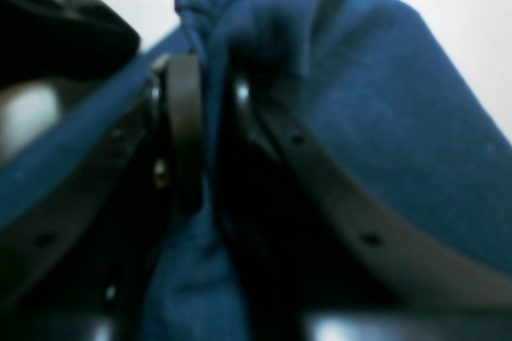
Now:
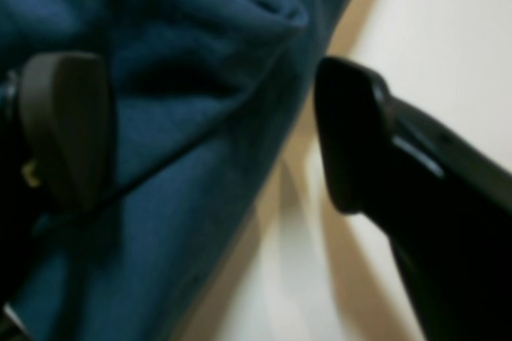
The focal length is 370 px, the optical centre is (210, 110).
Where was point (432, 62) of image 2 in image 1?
out of view
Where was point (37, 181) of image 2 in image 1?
on the gripper
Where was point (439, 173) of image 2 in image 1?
on the gripper
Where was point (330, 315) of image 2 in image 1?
out of view
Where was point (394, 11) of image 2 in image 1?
out of view
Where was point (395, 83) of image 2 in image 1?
out of view
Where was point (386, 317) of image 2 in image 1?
out of view
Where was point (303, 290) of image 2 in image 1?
out of view
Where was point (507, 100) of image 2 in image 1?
out of view
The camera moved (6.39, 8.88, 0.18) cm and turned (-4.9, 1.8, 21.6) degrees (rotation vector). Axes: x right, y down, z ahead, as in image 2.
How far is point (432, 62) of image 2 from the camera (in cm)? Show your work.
Match in image 1: out of view, so can't triangulate
Depth by eye ~ 14.4 cm
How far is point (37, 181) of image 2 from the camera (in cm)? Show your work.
Match in image 1: it moves with the camera, so can't triangulate
Depth by eye ~ 8.0 cm
